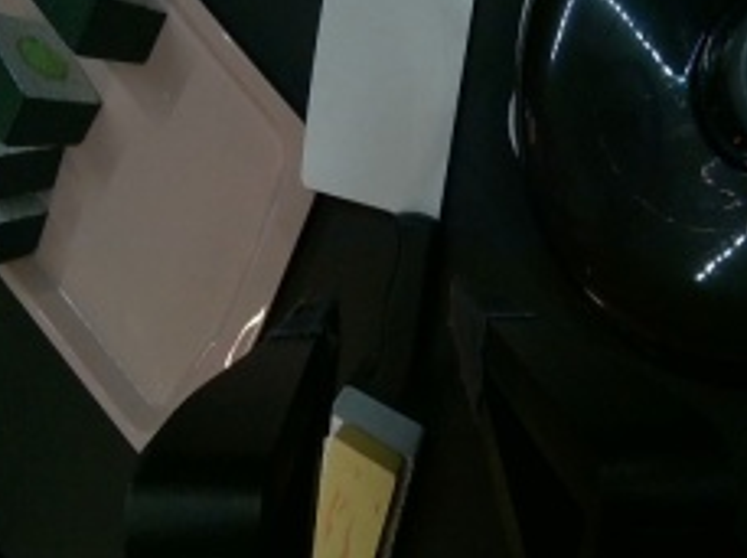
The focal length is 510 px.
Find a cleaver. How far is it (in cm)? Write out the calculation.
Position in the image: (399, 44)
Endpoints: (310, 96), (452, 118)
Apparent span = √((452 − 310)² + (118 − 96)²) = 144 px
True span ≈ 5.5 cm
Distance = focal length × true span ÷ apparent span = 510 × 5.5 ÷ 144 = 19.5 cm
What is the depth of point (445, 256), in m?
0.19
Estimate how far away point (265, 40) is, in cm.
20.4
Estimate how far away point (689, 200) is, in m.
0.13
